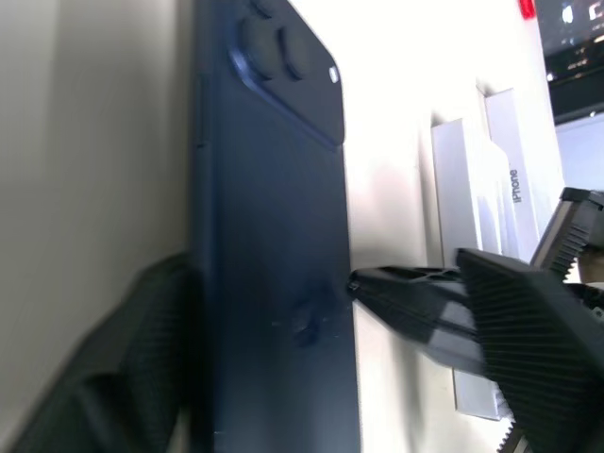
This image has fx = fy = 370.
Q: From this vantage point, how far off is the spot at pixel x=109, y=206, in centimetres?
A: 8.1 centimetres.
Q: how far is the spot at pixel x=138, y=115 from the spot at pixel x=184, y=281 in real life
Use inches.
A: 1.7 inches.
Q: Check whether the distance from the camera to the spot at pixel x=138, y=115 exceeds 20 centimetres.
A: No.
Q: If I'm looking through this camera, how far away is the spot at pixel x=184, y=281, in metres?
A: 0.076 metres.
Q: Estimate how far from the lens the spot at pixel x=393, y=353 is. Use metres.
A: 0.161 metres.
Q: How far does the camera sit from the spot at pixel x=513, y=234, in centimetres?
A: 29.5 centimetres.
